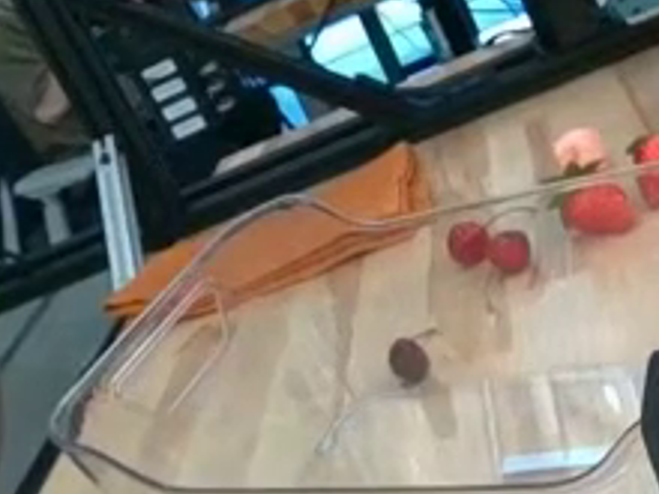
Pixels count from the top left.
Prompt: The spot at (x=474, y=435) is how far from the camera, in cm? Tell me briefly.
Response: Its depth is about 41.3 cm.

Prompt: The spot at (x=265, y=459) and the spot at (x=181, y=43): which of them is farther from the lens? Tell me briefly.
Response: The more distant is the spot at (x=181, y=43).

Prompt: What's the extra depth of the spot at (x=585, y=97) beyond the spot at (x=322, y=399), in cm? Tell me briefly.
Response: The spot at (x=585, y=97) sits 20.4 cm further back.

Prompt: Guess how far the spot at (x=199, y=208) is from the lens. I need it in cm. Tell me briefly.
Response: It's about 82.1 cm away.

